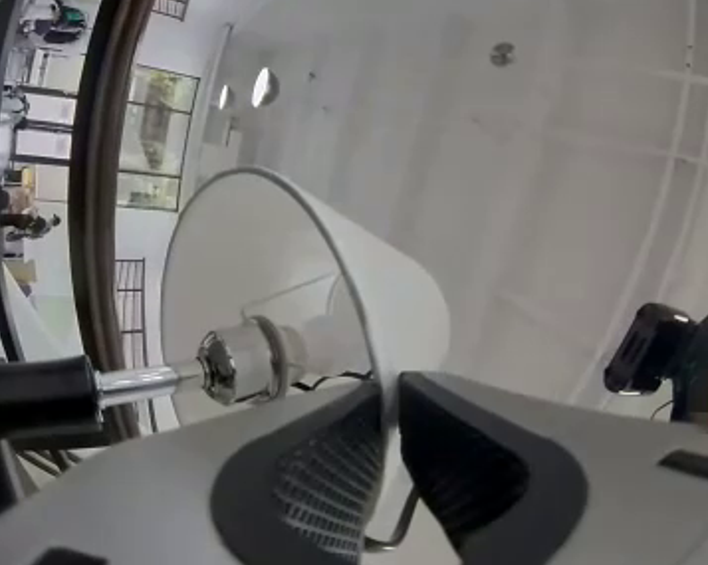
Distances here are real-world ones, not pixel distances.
Between point x=607, y=203 and point x=558, y=339, the distance is 1.1 m.
Along the camera's viewing axis, point x=322, y=84 is 4.0 m out.
The depth of point x=607, y=203 is 1.6 m.
The depth at point x=558, y=339 is 2.0 m.
Point x=576, y=115 is at a depth of 1.7 m.
Between point x=133, y=112 and point x=415, y=211, the more distant from the lens is point x=133, y=112.
The direct distance between point x=322, y=84 and point x=354, y=199 works out to 2.1 m.
